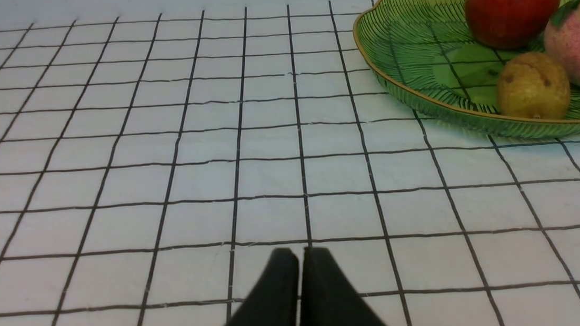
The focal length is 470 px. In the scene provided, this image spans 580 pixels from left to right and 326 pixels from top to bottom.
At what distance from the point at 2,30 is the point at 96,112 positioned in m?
0.225

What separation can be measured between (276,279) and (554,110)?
0.304 metres

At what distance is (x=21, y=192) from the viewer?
329 mm

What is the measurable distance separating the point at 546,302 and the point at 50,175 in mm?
323

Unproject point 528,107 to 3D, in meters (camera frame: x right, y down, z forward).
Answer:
(0.167, -0.039, 0.335)

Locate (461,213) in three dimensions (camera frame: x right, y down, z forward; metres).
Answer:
(0.106, 0.031, 0.294)

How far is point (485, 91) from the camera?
394 millimetres

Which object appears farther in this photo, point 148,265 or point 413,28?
point 413,28

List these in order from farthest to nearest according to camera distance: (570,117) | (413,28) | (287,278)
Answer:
1. (413,28)
2. (570,117)
3. (287,278)

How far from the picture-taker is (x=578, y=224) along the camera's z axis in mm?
285

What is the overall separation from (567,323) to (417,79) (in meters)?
0.231

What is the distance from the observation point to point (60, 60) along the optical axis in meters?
0.471

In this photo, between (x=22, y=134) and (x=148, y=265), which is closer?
(x=148, y=265)

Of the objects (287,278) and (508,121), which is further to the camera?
(508,121)

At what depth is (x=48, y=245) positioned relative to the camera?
0.955ft

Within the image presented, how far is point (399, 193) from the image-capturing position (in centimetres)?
30.8

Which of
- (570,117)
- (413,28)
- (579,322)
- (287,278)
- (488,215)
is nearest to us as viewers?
(287,278)

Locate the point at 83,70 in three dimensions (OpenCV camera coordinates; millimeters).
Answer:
(-197, -89, 457)

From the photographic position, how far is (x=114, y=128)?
1.252ft

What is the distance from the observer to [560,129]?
0.315 m

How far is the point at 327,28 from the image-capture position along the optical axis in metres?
0.501

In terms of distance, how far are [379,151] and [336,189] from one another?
0.168ft

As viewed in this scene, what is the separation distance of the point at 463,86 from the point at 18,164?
356mm
